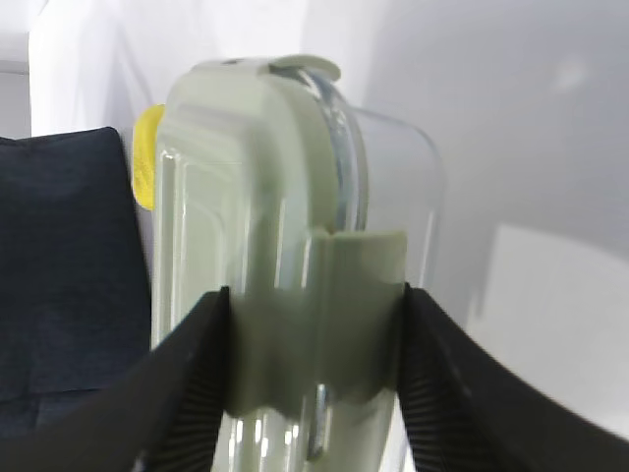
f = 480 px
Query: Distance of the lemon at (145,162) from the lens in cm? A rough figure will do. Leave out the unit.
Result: 27
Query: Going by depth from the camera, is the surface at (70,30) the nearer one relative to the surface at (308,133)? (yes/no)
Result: No
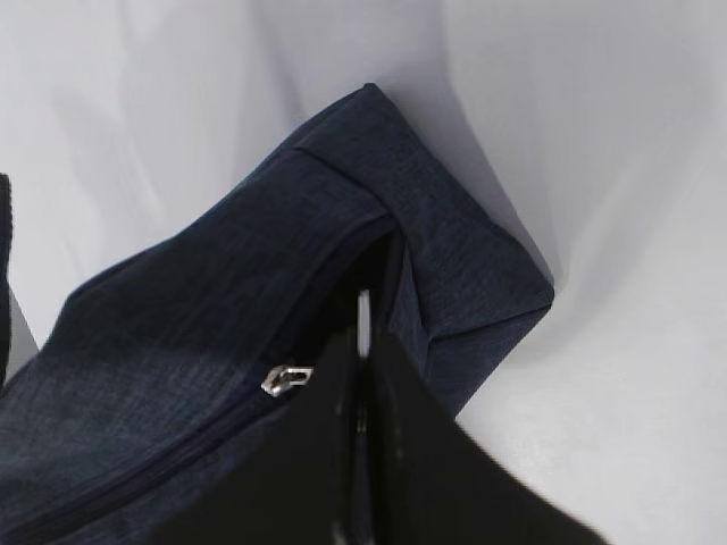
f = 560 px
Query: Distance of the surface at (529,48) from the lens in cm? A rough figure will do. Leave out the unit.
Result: 22
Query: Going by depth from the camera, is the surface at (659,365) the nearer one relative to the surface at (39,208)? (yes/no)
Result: Yes
